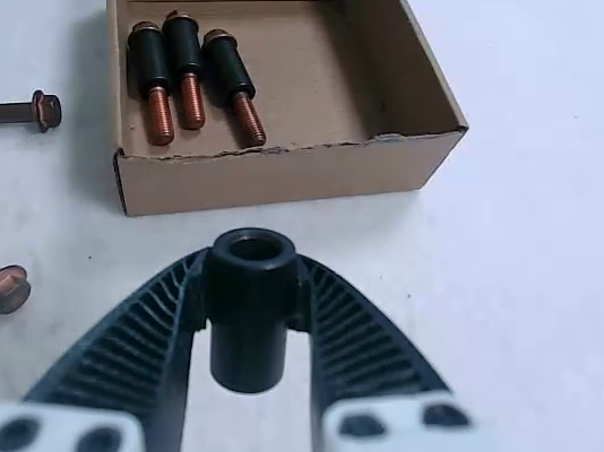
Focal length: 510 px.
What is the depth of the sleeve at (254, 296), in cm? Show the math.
Physical size ≈ 4.2 cm
Endpoints: (254, 228), (254, 392)
Apparent size = 392 − 228 = 164 px
Depth = focal length × physical size ÷ apparent size = 510 × 4.2 ÷ 164 = 13.1 cm
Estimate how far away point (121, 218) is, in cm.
23.2
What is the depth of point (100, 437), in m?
0.072
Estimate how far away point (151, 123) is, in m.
0.259
